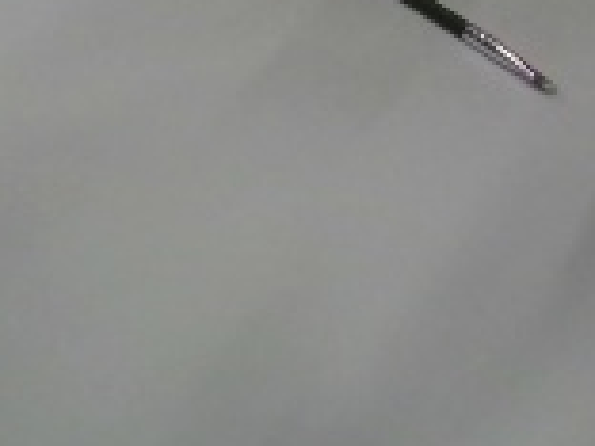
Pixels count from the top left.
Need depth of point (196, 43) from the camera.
Roughly 11.0 in.
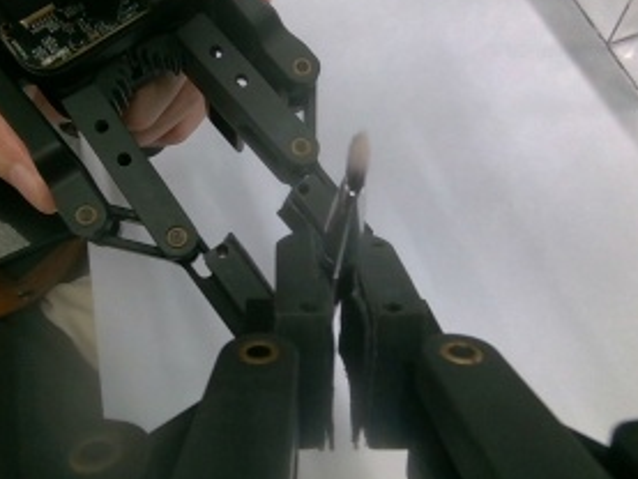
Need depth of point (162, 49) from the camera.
Roughly 5.5 in.
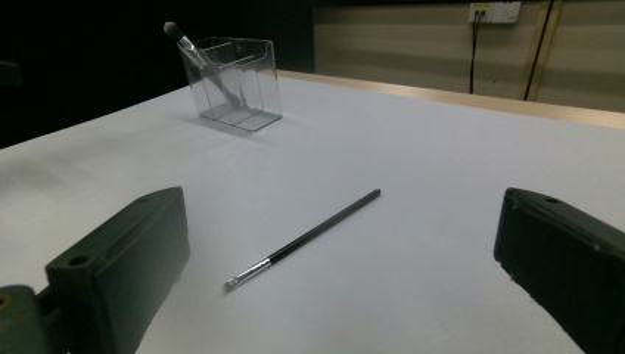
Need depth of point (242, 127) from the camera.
Roughly 16.4 in.
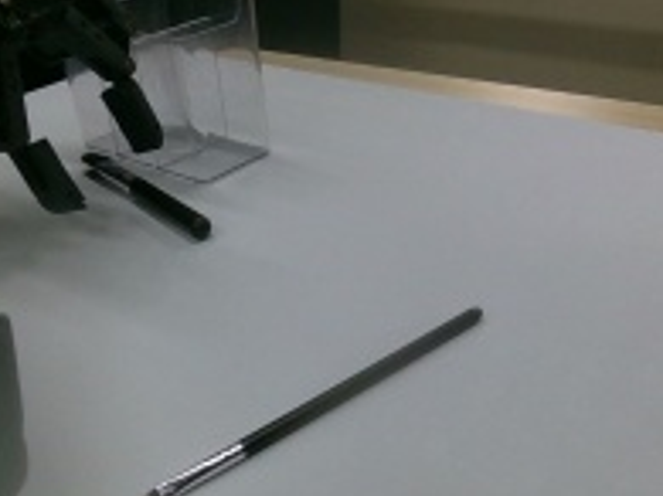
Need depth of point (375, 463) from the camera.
Roughly 9.2 in.
